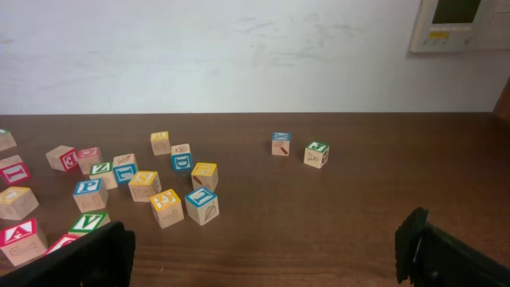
Of the plain-faced cube at (91, 192) and the yellow-faced cube at (167, 206), which would the gripper's fingertips have to travel farther to reach?
The plain-faced cube
For a robot that picked up the plain-faced cube at (91, 192), which way would it carry it to reach the wooden cube at (202, 206), left or right in the frame?
Right
